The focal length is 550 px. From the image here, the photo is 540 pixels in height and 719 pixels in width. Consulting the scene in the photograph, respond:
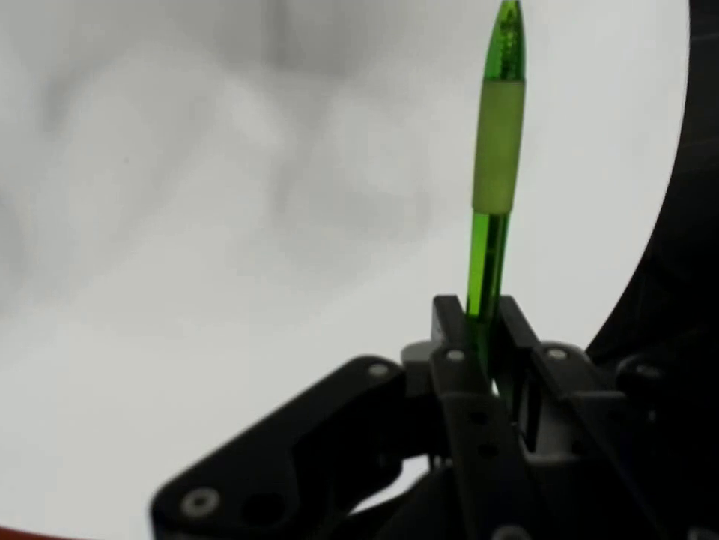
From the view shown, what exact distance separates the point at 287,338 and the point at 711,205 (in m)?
1.371

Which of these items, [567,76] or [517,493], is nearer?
[517,493]

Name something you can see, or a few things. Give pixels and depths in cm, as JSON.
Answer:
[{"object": "table", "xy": [189, 375], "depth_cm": 37.4}, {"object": "pen", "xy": [496, 145], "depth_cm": 12.8}]

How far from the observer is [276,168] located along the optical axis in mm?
304

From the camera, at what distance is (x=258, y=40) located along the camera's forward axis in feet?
0.883

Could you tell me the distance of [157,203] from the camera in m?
0.308

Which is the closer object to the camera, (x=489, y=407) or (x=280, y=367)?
(x=489, y=407)

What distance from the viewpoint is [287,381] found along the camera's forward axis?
1.266ft

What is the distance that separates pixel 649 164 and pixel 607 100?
0.174 feet

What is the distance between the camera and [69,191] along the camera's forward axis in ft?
0.981

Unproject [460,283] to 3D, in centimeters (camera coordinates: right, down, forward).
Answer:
(6.6, 0.9, 35.8)

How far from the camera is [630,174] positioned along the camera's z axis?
329 millimetres

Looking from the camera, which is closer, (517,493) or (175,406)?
(517,493)

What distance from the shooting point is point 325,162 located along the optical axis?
0.305 metres

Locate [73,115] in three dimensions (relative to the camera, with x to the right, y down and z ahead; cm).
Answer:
(-14.3, -7.7, 27.9)

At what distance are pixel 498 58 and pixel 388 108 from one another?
175 mm

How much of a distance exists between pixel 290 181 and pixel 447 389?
219 mm

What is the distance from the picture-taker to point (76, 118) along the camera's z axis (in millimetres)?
280
